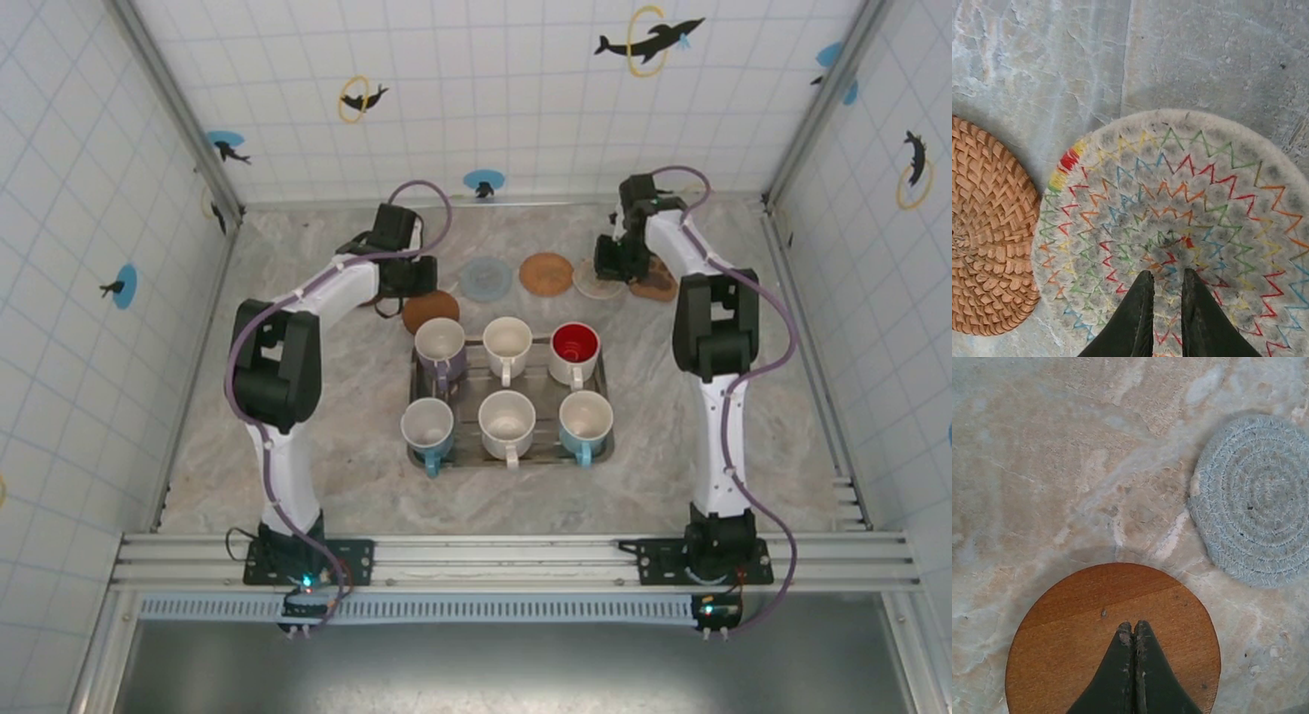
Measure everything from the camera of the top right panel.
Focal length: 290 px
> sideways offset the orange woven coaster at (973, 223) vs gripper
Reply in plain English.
That's 85 millimeters left.
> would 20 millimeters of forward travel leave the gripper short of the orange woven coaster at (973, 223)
Yes.
